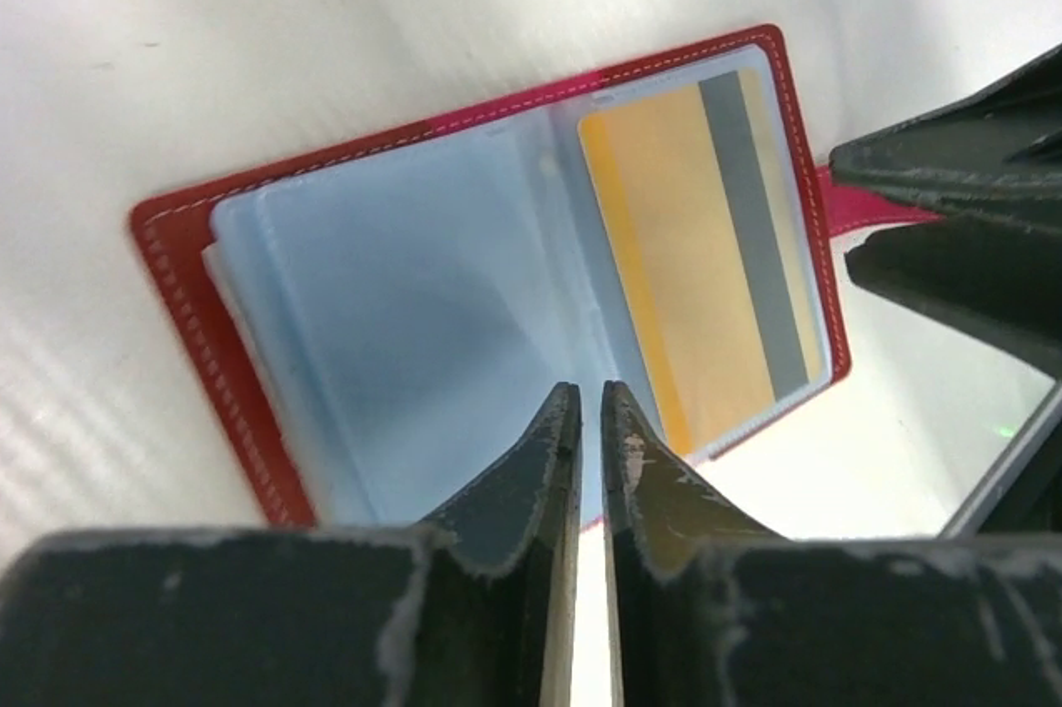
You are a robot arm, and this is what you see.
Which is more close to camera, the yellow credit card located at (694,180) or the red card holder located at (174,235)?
The red card holder
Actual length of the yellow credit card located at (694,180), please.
8.5cm
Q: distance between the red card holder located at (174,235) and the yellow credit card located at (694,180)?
10.9cm
